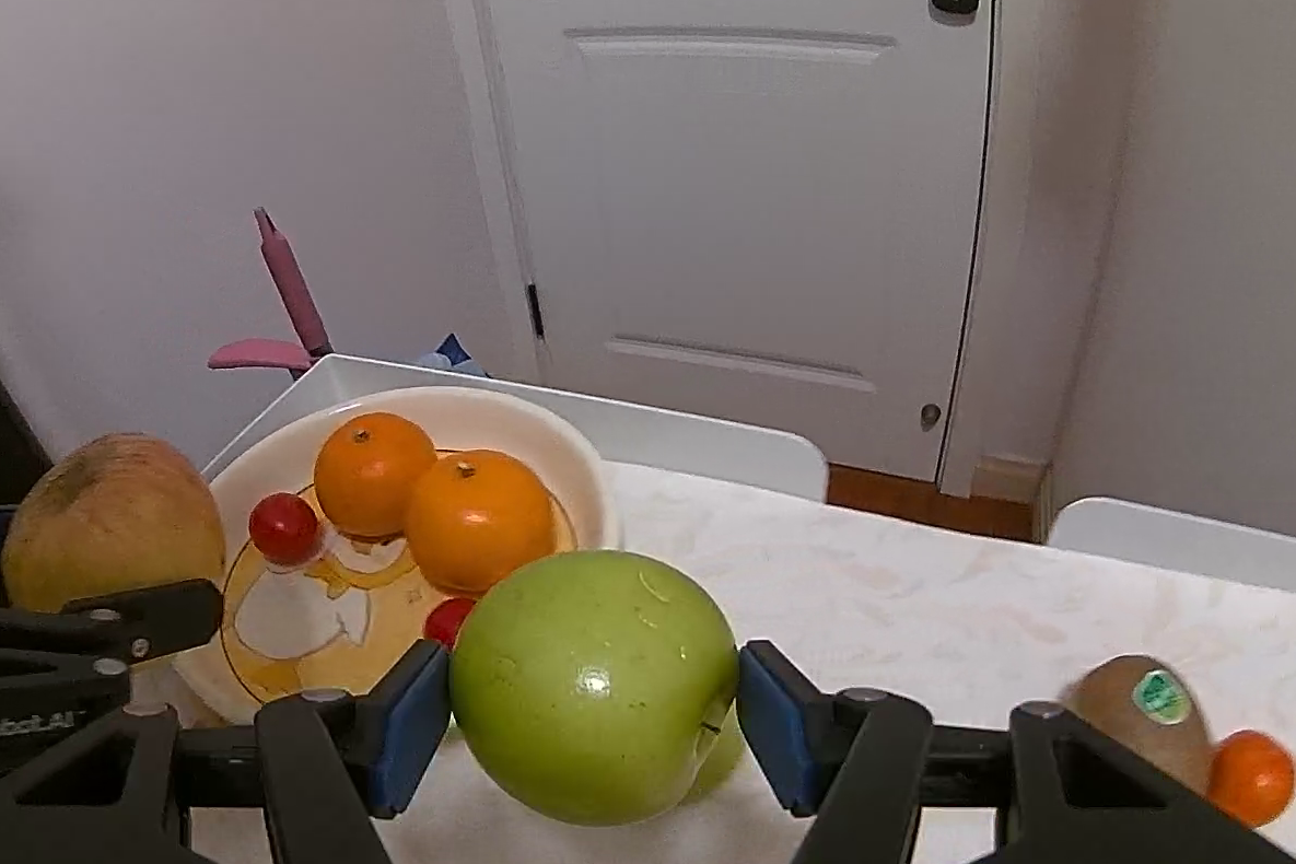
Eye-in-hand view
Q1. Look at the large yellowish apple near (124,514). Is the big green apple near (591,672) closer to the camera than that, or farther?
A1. Closer.

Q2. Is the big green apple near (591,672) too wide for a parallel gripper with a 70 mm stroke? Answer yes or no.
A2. No.

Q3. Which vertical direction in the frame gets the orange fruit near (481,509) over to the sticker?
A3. Down.

